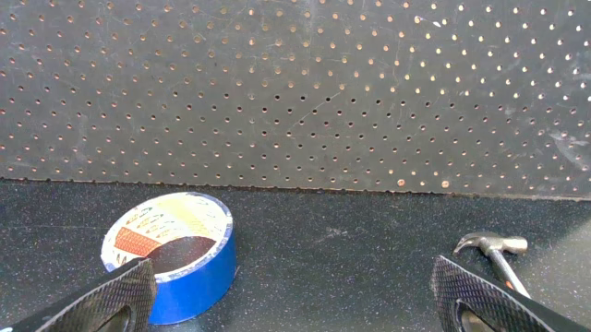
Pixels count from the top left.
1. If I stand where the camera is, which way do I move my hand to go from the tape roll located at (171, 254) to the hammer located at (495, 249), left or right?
right
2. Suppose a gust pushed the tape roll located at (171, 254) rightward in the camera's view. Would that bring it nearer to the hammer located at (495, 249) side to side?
yes
